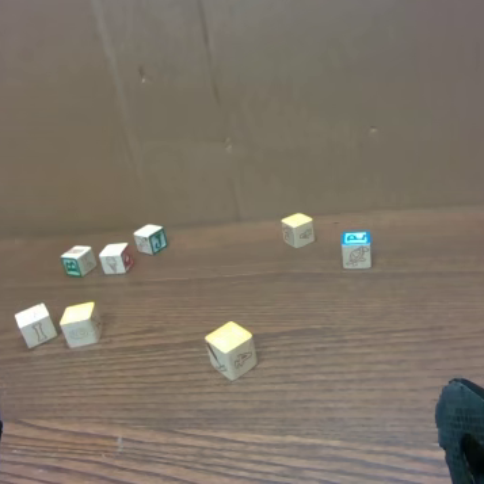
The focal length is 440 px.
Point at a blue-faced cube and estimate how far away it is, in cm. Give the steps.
Location: (357, 239)
Opposite edges: (356, 231), (356, 267)
Apparent size = 267 - 231 = 36 px
Actual size ≈ 4.0 cm
Depth = focal length · actual size / apparent size = 440 · 4.0 / 36 = 48.9 cm
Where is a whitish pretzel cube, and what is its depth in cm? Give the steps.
Location: (229, 339)
Opposite edges: (218, 328), (245, 372)
Apparent size = √((245 - 218)² + (372 - 328)²) = 52 px
Actual size ≈ 4.2 cm
Depth = focal length · actual size / apparent size = 440 · 4.2 / 52 = 35.5 cm
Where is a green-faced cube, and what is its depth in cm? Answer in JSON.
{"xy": [79, 259], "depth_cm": 56.7}
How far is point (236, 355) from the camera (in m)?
0.352
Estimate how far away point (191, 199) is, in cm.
65.6
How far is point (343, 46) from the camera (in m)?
0.513
